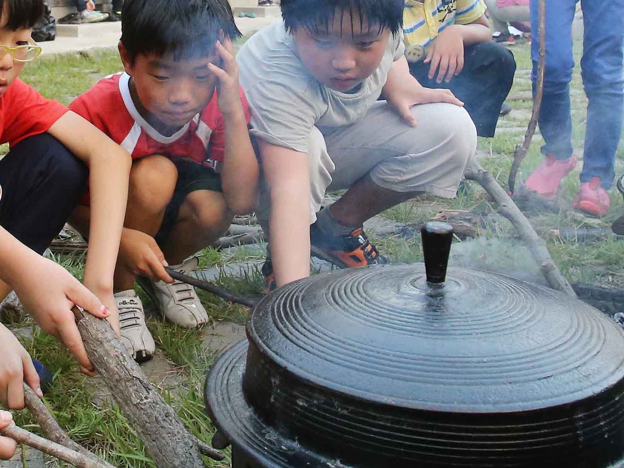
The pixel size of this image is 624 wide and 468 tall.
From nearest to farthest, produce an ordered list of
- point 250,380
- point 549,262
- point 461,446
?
1. point 461,446
2. point 250,380
3. point 549,262

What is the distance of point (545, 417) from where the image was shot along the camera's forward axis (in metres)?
1.31

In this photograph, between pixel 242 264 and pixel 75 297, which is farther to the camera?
pixel 242 264

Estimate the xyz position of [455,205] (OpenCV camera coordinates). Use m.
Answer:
(0.64, -0.14, 4.64)

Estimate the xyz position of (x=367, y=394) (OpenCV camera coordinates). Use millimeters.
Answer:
(66, 209, 1310)

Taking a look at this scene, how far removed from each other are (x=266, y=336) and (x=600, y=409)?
45cm

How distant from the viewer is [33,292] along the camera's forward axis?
190 centimetres

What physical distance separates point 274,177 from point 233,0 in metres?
10.4

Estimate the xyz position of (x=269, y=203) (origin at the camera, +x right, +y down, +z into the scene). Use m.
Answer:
(-0.14, -0.09, 2.95)

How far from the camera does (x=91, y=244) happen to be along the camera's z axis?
244 cm

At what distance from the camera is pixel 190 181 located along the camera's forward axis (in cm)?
311

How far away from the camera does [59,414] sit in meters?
2.46

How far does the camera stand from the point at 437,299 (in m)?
1.45

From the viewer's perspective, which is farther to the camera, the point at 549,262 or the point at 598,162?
the point at 598,162

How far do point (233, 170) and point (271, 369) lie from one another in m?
1.53

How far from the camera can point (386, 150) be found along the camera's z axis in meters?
3.40

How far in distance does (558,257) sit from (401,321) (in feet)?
8.38

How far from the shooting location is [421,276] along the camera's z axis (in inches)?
60.4

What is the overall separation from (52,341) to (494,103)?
2646 mm

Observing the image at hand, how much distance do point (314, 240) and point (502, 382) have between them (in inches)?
95.9

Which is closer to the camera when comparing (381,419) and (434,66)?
(381,419)

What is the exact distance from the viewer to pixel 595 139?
15.0ft

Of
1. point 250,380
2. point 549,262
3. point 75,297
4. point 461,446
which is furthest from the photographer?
point 549,262
